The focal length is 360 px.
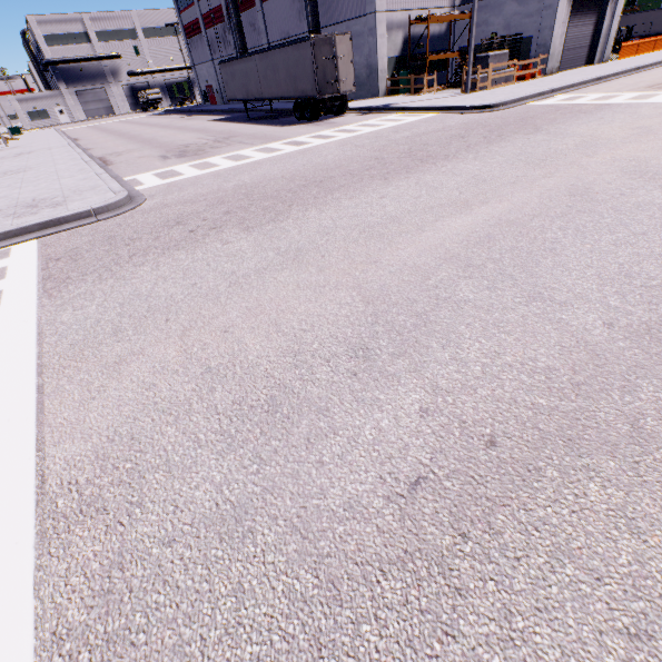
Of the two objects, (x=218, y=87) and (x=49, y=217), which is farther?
(x=218, y=87)

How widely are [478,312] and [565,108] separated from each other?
51.8 ft

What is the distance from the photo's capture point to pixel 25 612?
2.24 m

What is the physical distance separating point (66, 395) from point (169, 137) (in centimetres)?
2575

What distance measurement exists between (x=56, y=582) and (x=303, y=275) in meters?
4.12

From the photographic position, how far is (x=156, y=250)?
6960mm

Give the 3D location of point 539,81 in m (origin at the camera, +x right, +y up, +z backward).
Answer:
(13.03, 15.59, -21.77)

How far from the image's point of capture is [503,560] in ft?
6.96

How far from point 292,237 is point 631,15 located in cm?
7334

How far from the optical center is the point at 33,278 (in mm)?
6583

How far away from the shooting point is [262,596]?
2138mm

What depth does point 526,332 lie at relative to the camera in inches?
146

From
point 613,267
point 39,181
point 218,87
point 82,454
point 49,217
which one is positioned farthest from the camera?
point 218,87

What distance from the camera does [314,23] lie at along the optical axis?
26.4m

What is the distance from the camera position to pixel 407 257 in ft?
17.7

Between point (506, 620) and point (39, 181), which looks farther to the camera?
point (39, 181)

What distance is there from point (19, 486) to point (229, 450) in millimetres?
1736

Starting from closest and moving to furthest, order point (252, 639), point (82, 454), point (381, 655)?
point (381, 655) → point (252, 639) → point (82, 454)

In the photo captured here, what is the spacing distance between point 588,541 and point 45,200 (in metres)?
14.3

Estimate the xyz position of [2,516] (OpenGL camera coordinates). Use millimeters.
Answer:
(-2504, -1417, -2782)

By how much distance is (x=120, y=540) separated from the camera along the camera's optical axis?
8.26ft

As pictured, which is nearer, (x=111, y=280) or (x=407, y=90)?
(x=111, y=280)

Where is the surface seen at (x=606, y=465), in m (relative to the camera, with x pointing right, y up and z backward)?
(1.93, -0.94, -2.49)
